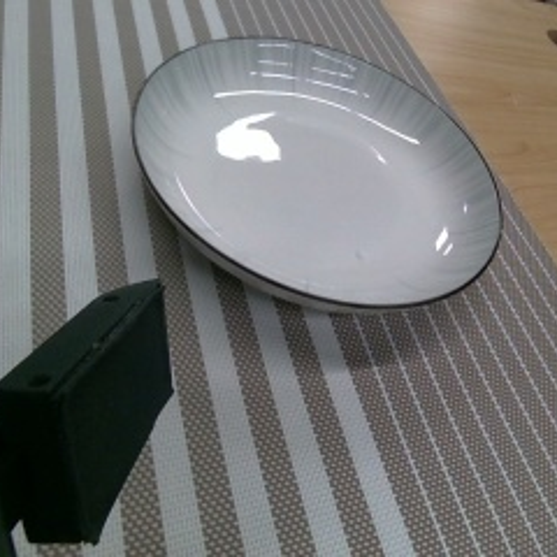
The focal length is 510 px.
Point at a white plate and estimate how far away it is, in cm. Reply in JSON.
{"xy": [321, 182], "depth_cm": 26.1}
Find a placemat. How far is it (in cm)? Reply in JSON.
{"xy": [365, 435], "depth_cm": 19.2}
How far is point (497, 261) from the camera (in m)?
0.276
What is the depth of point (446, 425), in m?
0.205
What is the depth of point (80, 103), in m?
0.246
